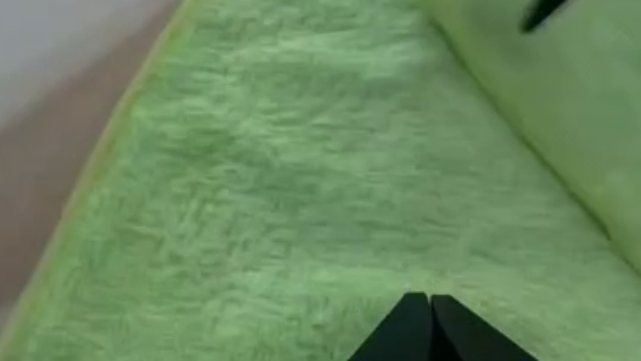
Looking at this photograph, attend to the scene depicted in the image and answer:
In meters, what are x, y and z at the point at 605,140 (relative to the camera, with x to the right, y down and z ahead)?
(0.105, -0.015, 0.200)

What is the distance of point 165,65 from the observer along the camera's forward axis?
7.34 inches

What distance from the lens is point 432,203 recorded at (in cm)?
18.4

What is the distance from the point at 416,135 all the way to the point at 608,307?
8.9 cm

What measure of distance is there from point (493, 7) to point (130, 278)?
157mm

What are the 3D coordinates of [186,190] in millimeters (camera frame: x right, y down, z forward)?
(-39, 3, 174)

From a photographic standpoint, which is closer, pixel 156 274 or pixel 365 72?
pixel 156 274

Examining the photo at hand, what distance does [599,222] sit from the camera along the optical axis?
191mm

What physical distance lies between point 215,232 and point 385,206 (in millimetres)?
53

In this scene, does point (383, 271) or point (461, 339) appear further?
point (383, 271)

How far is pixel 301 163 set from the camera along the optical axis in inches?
7.17

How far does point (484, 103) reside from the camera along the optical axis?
19.9 cm

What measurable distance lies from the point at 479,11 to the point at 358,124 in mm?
67

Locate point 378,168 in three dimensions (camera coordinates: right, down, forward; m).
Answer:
(0.019, -0.004, 0.185)

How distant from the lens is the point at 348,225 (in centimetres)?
17.8

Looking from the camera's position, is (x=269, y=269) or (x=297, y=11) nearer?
(x=269, y=269)

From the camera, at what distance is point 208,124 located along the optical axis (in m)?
0.182

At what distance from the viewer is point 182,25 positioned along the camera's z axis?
0.628 feet

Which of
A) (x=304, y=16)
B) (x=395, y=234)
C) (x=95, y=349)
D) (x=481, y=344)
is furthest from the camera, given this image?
(x=304, y=16)

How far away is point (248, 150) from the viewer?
0.594ft

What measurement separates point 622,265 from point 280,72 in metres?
0.135

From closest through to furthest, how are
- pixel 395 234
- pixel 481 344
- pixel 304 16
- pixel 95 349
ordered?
pixel 481 344
pixel 95 349
pixel 395 234
pixel 304 16

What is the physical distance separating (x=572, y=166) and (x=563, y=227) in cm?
2.3
